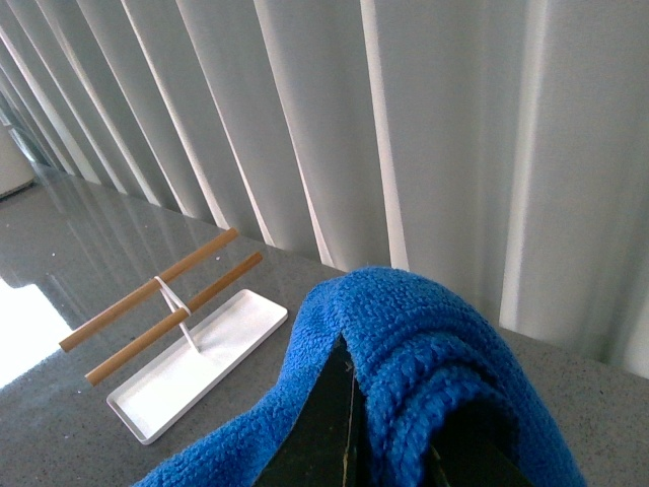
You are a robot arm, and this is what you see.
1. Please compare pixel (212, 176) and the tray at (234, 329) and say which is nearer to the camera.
the tray at (234, 329)
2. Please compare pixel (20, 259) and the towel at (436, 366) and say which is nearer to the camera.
the towel at (436, 366)
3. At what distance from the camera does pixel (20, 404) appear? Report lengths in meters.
approx. 0.575 m
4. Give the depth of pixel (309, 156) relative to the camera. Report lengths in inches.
approx. 22.4 in
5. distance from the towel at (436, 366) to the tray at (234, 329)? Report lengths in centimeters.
approx. 57.1 cm
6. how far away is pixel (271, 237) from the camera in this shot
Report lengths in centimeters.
approx. 78.7 cm
